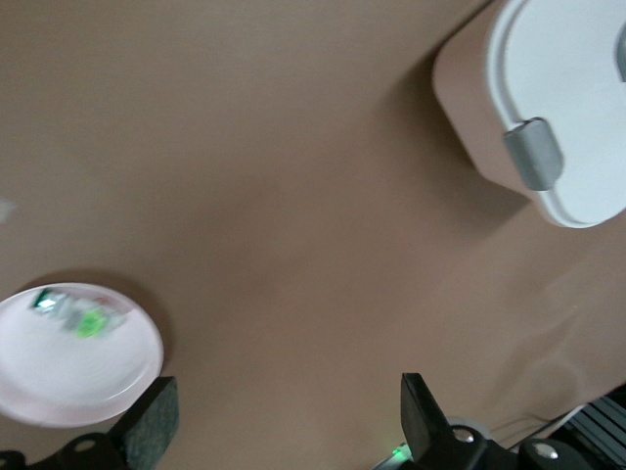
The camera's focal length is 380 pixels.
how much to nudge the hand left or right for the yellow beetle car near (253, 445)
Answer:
The camera can't see the yellow beetle car from here.
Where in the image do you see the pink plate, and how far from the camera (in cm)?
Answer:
(73, 357), 43.8 centimetres
